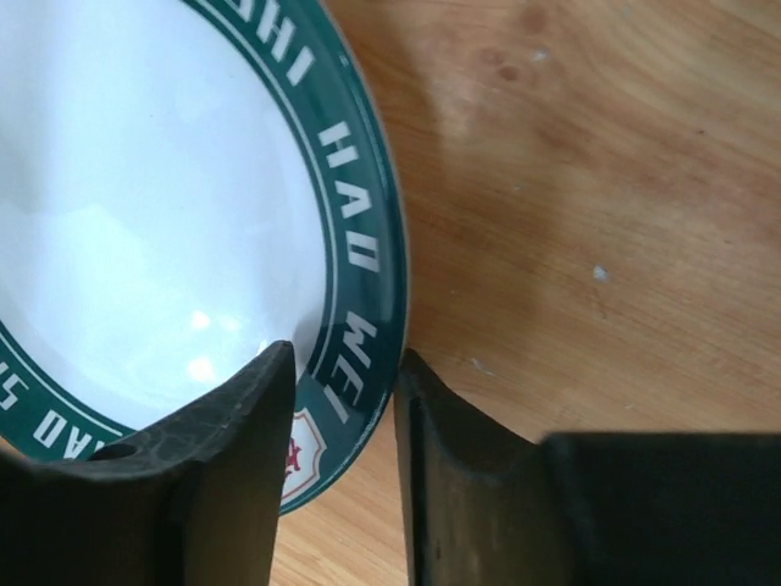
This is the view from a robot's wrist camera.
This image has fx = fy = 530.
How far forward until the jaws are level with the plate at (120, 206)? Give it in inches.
1.7 in.

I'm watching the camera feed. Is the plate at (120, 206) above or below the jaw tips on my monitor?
Above.

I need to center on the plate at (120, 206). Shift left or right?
Left.

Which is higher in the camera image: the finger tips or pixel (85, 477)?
The finger tips.

